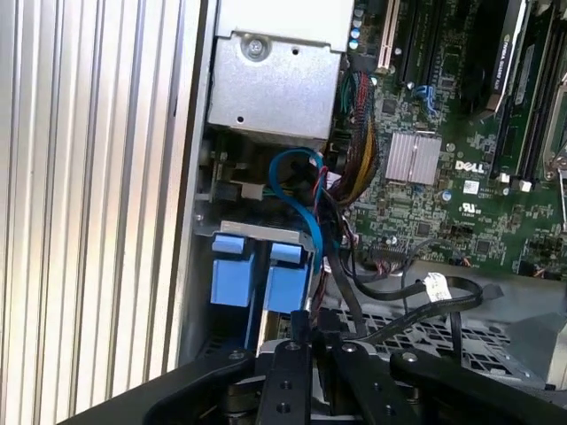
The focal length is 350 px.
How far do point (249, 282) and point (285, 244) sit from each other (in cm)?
3.0

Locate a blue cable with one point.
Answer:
(292, 202)

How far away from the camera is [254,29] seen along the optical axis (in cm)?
17.1

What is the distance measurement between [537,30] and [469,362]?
0.27 meters

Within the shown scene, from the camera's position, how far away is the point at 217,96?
0.18m

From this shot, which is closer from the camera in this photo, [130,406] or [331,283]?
[130,406]

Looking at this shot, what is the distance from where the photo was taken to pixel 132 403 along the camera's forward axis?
0.276 feet

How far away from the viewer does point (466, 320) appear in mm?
343

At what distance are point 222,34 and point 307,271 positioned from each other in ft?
0.43

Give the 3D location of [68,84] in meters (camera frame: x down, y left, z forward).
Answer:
(-0.131, 0.213, 0.342)

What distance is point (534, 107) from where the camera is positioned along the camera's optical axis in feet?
0.97

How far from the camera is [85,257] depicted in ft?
1.20

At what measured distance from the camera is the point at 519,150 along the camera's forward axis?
0.28 metres

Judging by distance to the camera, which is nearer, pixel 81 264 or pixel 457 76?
pixel 457 76

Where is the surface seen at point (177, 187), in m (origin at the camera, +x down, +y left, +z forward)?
(-0.030, 0.107, 0.352)

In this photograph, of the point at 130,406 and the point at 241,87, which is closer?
the point at 130,406

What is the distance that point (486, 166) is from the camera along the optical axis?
0.31 m

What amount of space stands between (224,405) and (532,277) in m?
0.34
